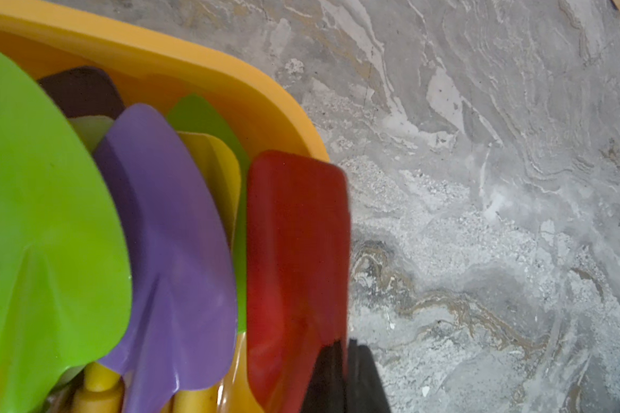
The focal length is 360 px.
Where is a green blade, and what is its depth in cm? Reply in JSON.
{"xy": [4, 246], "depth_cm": 9.8}
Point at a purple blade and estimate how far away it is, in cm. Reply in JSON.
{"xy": [171, 354], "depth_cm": 11.5}
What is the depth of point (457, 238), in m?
0.216
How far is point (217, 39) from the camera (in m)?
0.170
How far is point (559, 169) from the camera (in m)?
0.236
